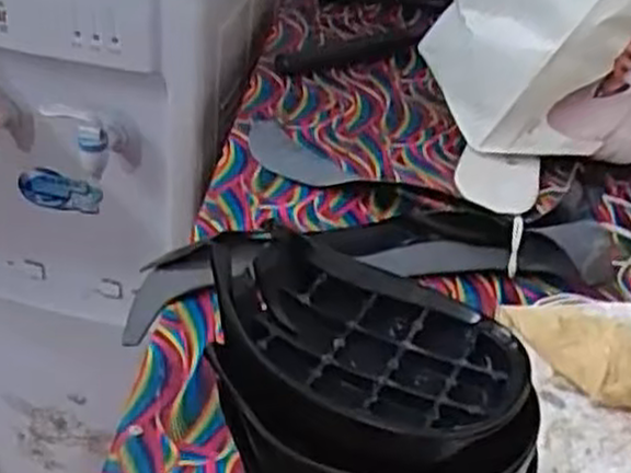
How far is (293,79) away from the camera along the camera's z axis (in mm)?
709

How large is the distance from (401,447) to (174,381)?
164 mm

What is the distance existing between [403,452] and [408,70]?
488 mm

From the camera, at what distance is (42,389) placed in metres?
0.963

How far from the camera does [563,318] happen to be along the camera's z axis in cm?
49.6

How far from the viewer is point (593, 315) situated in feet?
1.621

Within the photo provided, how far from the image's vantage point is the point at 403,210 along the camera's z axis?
22.84 inches

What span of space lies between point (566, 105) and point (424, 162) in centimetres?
10.8

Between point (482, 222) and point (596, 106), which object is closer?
point (482, 222)

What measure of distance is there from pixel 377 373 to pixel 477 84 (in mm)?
338

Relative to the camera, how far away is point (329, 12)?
818mm

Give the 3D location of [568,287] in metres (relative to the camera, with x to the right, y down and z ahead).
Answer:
(0.154, 0.031, 0.531)

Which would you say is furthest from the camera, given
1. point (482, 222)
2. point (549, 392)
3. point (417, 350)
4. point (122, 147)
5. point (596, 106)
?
point (122, 147)

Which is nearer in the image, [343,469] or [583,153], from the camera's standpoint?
[343,469]

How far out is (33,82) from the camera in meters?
0.721

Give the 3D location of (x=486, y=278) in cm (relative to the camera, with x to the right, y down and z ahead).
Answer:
(10.6, 2.6, 53.9)

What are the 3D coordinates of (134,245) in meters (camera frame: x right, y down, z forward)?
(-0.180, 0.009, 0.850)

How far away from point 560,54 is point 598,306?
18.5 centimetres

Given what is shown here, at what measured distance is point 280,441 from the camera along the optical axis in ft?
1.065

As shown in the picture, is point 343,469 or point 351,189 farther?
point 351,189

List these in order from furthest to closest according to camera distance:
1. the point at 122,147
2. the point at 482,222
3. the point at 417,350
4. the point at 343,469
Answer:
the point at 122,147 > the point at 482,222 > the point at 417,350 > the point at 343,469

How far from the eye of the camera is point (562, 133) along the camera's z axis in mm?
619

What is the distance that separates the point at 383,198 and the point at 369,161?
0.150ft
